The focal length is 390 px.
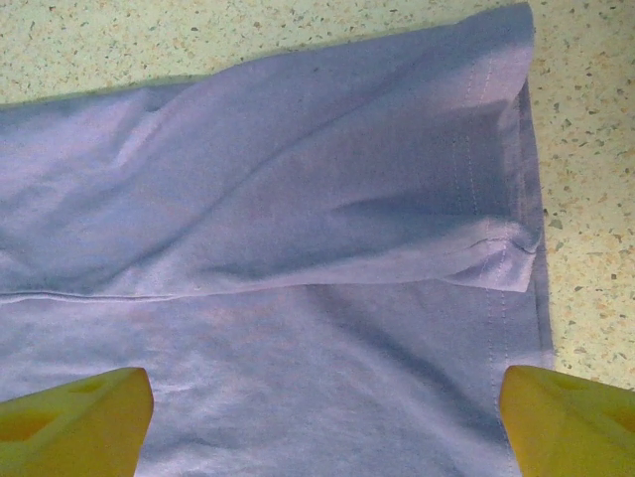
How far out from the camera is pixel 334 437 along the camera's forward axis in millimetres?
193

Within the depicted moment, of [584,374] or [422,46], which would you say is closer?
[584,374]

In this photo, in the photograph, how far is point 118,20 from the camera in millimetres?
239

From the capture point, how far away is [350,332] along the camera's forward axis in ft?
0.635

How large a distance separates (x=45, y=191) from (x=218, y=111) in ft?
0.421

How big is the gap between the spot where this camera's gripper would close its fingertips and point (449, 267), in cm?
11.0

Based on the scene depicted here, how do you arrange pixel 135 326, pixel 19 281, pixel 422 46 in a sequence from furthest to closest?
pixel 19 281 → pixel 135 326 → pixel 422 46

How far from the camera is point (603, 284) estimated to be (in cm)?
16.7

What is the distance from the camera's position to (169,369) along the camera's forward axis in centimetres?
21.7

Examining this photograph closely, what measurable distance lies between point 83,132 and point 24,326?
0.421ft

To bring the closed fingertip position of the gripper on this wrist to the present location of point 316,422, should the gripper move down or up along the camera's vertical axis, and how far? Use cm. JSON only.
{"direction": "down", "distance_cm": 5.6}

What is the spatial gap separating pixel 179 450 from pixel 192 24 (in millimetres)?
243

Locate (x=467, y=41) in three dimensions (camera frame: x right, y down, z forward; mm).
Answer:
(65, -87, 167)

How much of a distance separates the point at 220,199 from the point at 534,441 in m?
0.180

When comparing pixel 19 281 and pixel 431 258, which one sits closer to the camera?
pixel 431 258

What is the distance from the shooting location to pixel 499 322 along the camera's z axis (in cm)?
17.6

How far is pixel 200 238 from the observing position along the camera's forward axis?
0.707ft

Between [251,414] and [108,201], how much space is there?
0.492 ft

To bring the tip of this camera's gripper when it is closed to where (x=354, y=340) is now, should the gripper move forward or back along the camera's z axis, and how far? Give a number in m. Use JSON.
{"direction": "forward", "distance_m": 0.100}

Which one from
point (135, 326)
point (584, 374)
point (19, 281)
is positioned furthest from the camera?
point (19, 281)

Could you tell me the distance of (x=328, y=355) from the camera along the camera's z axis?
0.196m

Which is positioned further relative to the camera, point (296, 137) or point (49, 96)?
point (49, 96)

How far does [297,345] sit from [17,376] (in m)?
0.188

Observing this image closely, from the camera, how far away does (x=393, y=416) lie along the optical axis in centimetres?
18.6

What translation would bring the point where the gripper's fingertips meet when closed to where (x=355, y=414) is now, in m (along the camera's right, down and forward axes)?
(0.017, 0.050, 0.098)

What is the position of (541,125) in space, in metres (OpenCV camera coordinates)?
(0.102, -0.054, 0.177)

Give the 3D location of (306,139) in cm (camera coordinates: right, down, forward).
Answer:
(-0.7, -5.4, 20.4)
